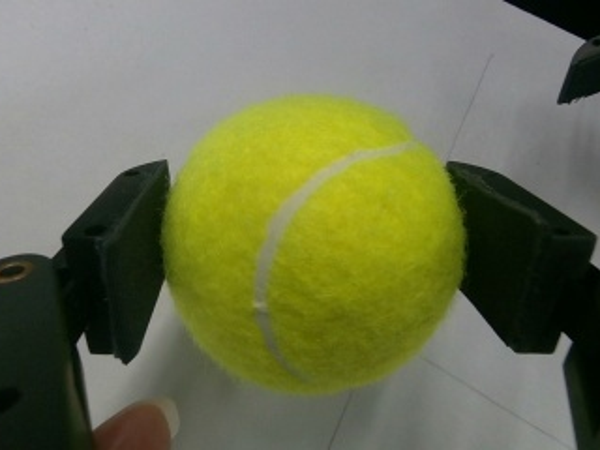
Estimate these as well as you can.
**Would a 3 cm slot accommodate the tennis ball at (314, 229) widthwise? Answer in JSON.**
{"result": false}

